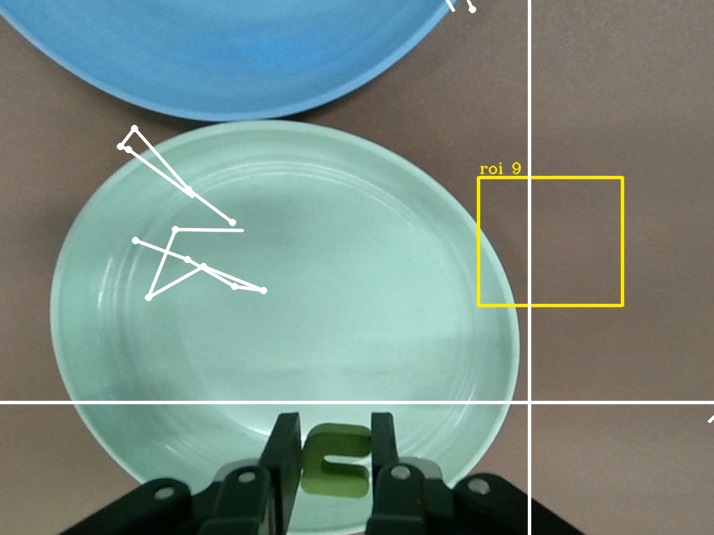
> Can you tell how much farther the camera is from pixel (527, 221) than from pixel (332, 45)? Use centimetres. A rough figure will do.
3
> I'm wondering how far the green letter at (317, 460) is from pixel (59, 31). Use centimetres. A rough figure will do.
18
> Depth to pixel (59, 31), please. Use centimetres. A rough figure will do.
17
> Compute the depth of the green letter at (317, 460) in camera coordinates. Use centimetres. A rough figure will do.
15
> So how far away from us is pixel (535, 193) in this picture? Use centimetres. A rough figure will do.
19
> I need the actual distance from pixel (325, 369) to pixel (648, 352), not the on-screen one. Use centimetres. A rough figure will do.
16
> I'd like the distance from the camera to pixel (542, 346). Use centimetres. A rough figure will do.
22
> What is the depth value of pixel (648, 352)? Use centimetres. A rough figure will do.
22
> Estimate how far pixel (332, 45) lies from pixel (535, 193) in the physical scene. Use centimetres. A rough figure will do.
10
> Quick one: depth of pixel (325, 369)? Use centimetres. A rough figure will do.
22
